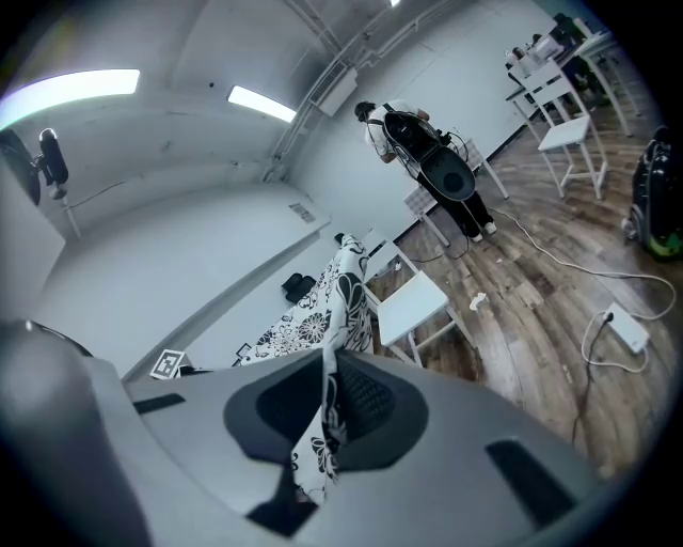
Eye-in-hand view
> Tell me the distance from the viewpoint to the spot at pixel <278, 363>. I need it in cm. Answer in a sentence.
The spot at pixel <278, 363> appears at a camera distance of 7.8 cm.
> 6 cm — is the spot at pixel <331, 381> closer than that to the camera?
No.
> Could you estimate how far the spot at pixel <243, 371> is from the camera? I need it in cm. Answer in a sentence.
The distance from the camera to the spot at pixel <243, 371> is 6.6 cm.
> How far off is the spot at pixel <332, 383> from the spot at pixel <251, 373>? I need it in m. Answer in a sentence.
The distance of the spot at pixel <251, 373> from the spot at pixel <332, 383> is about 0.052 m.
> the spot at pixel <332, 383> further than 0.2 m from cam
No.
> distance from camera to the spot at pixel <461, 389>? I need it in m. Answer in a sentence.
The spot at pixel <461, 389> appears at a camera distance of 0.050 m.
